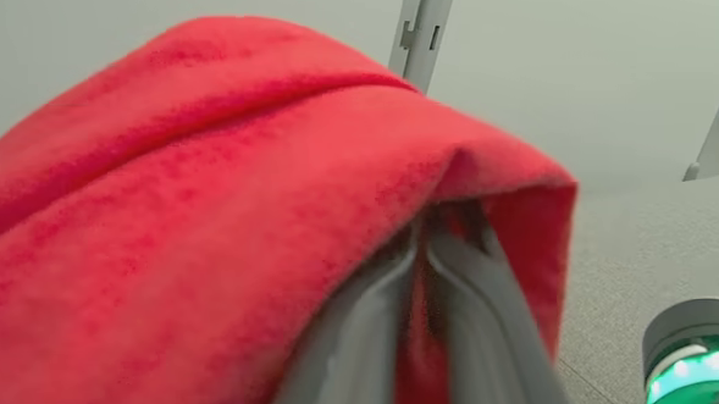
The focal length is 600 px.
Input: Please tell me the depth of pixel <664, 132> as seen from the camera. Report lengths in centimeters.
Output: approx. 126.3 centimeters
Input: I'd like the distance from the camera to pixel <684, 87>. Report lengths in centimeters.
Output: approx. 121.9 centimeters
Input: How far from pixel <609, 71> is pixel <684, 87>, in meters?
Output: approx. 0.289 meters
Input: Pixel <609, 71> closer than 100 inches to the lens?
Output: yes
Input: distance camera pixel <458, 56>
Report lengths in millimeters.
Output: approx. 851 millimeters
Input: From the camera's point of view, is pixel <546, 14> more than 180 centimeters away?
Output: no
